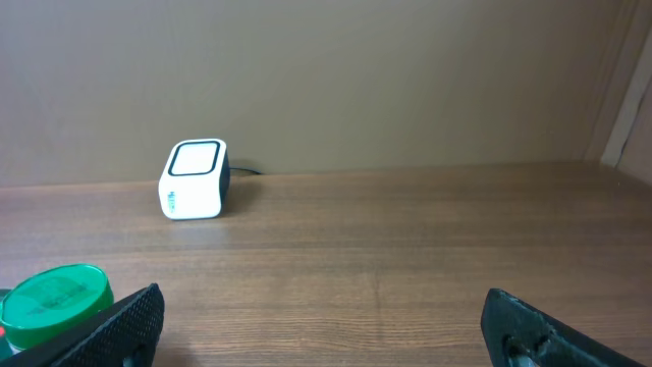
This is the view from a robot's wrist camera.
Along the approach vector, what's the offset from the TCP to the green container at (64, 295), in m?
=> 0.115
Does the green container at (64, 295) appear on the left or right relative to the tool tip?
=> left
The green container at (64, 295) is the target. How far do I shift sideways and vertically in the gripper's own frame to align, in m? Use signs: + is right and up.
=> -0.194, -0.107
